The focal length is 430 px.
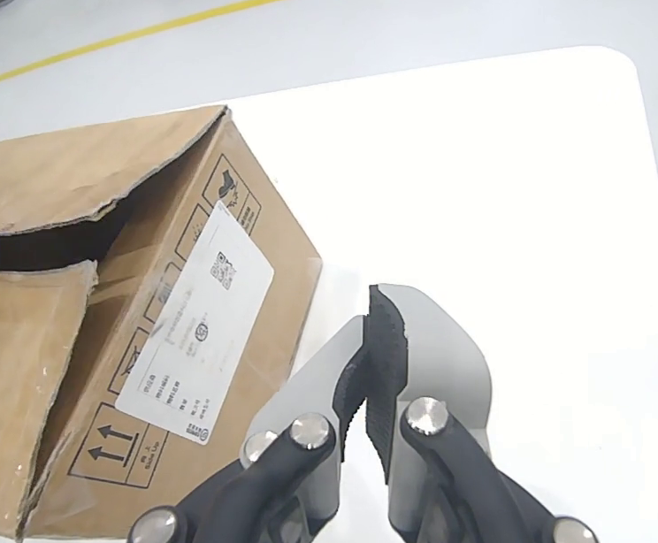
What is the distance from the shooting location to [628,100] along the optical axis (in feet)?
1.199

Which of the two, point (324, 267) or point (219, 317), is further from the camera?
point (324, 267)

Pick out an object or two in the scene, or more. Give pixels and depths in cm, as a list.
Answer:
- label [196, 312]: 24.6 cm

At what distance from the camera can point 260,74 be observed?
183.4cm

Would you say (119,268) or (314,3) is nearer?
(119,268)

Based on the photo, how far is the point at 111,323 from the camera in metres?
0.204

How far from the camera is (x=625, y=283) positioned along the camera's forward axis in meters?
0.280

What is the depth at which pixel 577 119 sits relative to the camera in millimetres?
375

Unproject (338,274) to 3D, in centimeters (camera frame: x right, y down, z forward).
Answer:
(0.7, 0.3, 38.0)

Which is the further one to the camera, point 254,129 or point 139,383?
point 254,129

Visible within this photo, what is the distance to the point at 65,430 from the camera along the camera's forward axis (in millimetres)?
180

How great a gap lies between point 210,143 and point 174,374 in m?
0.129

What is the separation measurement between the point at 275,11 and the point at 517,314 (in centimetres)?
219.7

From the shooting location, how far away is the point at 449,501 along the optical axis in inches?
2.79

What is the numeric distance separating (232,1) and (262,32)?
453 mm

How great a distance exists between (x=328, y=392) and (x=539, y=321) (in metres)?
0.246

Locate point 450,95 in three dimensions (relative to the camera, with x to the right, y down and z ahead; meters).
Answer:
(0.126, -0.185, 0.451)

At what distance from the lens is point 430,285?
0.341m
